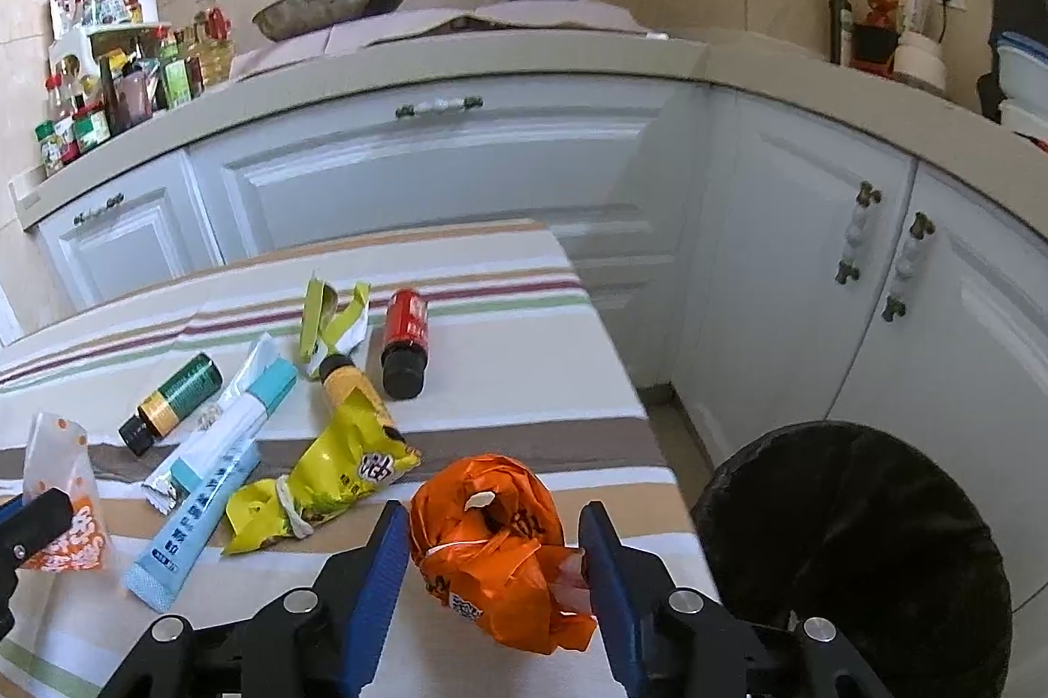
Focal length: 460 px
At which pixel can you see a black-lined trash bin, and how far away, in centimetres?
x=855, y=554, 28.2cm

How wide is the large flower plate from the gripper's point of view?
not visible

